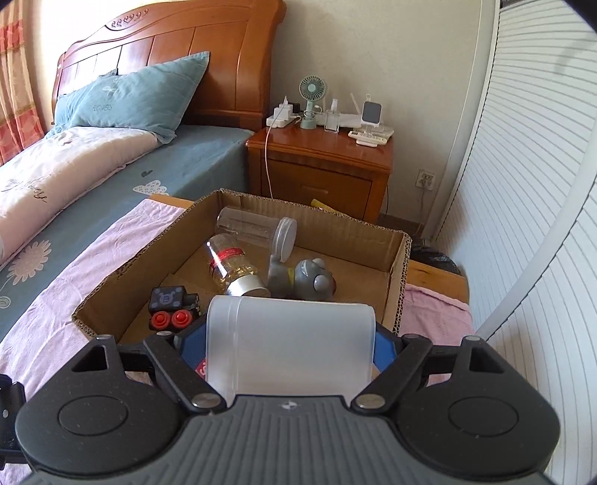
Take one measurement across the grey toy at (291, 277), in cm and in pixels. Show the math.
Real size ~ 6.6 cm
Opposite edges: (268, 276), (334, 280)
Apparent size = sqrt((334 - 268)**2 + (280 - 276)**2) = 66 px
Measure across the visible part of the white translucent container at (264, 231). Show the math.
Real size ~ 9.8 cm
Opposite edges: (223, 208), (294, 243)
Apparent size = sqrt((294 - 223)**2 + (243 - 208)**2) = 79 px
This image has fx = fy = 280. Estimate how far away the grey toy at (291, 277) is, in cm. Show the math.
Distance = focal length * real size / apparent size = 280 * 6.6 / 66 = 28.0 cm
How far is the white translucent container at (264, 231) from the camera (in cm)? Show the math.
Distance = focal length * real size / apparent size = 280 * 9.8 / 79 = 34.7 cm
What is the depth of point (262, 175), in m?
0.934
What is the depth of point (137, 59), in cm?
97.0
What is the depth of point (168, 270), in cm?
30.5
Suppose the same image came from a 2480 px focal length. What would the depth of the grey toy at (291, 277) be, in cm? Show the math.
Distance = focal length * real size / apparent size = 2480 * 6.6 / 66 = 248.0 cm
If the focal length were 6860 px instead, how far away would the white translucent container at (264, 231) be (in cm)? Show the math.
Distance = focal length * real size / apparent size = 6860 * 9.8 / 79 = 851.0 cm
